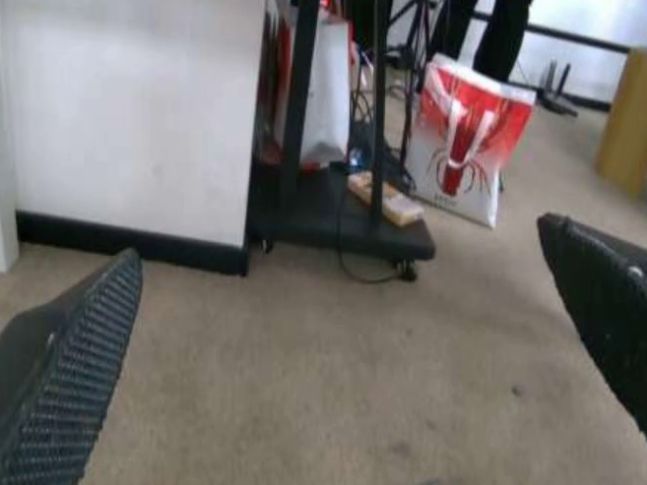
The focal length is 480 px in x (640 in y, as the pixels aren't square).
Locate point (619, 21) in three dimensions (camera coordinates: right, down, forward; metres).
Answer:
(1.784, -1.004, 2.893)

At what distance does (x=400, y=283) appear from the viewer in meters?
1.06

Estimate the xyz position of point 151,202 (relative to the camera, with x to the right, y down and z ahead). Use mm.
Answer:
(-324, -57, 880)

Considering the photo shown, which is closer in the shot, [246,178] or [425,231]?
[246,178]

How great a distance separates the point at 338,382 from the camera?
0.79m

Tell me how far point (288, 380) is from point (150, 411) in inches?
8.43

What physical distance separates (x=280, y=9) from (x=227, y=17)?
0.31 meters

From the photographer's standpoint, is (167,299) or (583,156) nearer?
(167,299)

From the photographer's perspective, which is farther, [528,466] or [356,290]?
[356,290]

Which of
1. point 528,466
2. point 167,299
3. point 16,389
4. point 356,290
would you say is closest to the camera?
point 16,389

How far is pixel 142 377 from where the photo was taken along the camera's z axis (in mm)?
710

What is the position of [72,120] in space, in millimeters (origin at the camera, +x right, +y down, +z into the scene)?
(-444, -161, 810)

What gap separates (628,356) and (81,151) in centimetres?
90.1

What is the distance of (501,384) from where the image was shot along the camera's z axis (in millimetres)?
883

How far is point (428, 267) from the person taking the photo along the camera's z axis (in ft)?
3.74

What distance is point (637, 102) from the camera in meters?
1.86

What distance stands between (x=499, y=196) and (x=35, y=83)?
134.1cm

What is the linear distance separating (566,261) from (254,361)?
0.71m

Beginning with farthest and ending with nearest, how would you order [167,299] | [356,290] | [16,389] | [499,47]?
[499,47], [356,290], [167,299], [16,389]

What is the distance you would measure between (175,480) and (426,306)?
592mm

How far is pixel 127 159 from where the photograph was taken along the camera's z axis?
0.85 metres

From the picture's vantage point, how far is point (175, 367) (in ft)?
2.43

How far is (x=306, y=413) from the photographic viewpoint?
72.8cm
